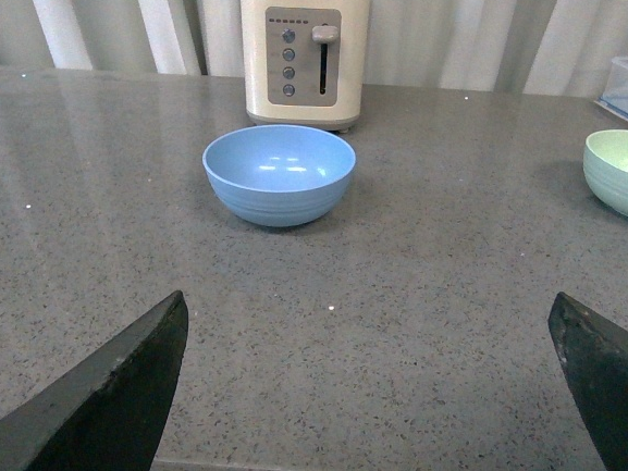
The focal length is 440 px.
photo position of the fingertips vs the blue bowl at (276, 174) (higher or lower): Lower.
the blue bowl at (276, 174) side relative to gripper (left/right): Left.
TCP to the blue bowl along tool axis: 32.3 cm.
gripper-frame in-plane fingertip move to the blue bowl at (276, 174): 5.5 cm to the left; 11.3 cm down.
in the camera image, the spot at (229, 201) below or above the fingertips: Above.
